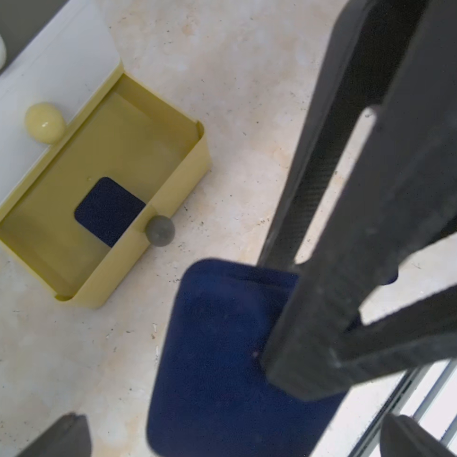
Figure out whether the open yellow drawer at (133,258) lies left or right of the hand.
Going by the photo, left.

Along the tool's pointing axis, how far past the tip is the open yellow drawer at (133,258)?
The open yellow drawer at (133,258): 21.5 centimetres.

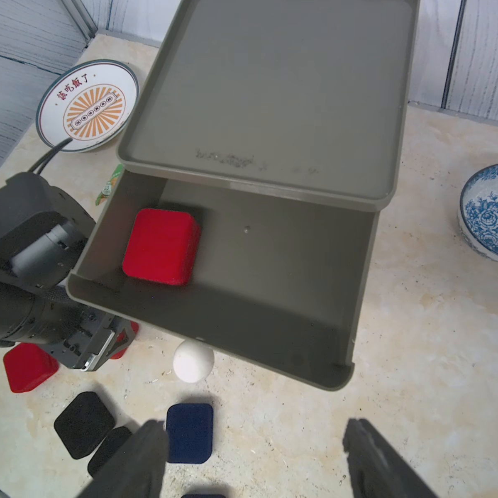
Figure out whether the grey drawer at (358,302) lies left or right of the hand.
Going by the photo, right.

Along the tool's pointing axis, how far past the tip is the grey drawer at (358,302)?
The grey drawer at (358,302): 7.2 centimetres.

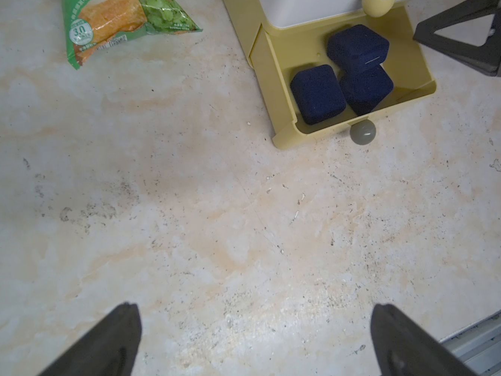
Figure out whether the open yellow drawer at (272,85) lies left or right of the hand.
Going by the photo, right.

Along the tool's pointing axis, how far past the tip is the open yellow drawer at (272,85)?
The open yellow drawer at (272,85): 21.1 centimetres.

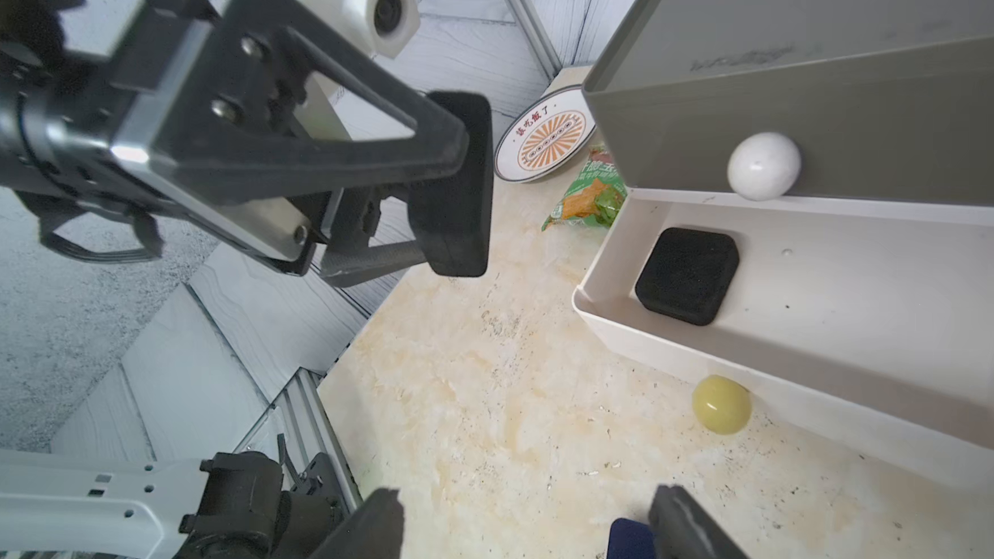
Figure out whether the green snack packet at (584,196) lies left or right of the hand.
Going by the photo, right.

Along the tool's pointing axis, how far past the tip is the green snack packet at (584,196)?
The green snack packet at (584,196): 36.2 centimetres.

